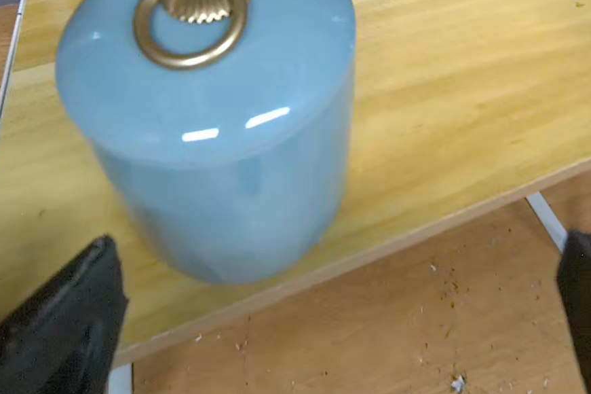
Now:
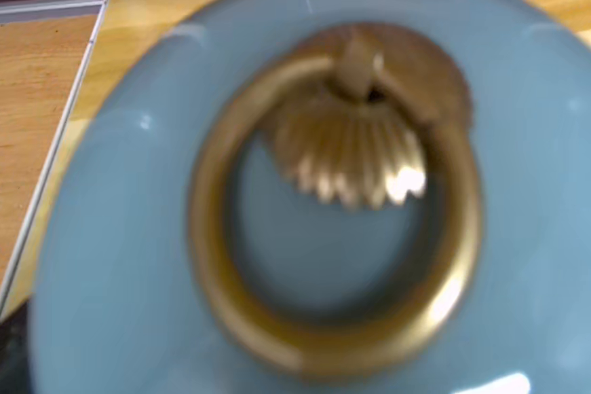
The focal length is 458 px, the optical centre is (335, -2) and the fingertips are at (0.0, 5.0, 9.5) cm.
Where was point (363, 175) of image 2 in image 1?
[202, 12]
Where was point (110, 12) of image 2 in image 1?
out of view
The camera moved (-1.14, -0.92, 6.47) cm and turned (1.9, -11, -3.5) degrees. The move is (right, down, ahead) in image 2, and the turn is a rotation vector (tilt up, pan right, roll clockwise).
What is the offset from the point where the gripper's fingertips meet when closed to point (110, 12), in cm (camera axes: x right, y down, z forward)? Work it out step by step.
In image 1: out of view, so can't triangulate
Estimated depth ≈ 19.9 cm
Right of the camera = (x - centre x) × depth / focal length = (110 - 335) × 19.9 / 458 = -9.8 cm
Down from the camera = (y - centre y) × depth / focal length = (12 - (-2)) × 19.9 / 458 = 0.6 cm
From the fingertips = (right, down, depth) - fingertips = (-9.8, 0.6, 19.9) - (0.0, 5.0, 9.5) = (-9.8, -4.4, 10.4) cm
Between the fingers? no
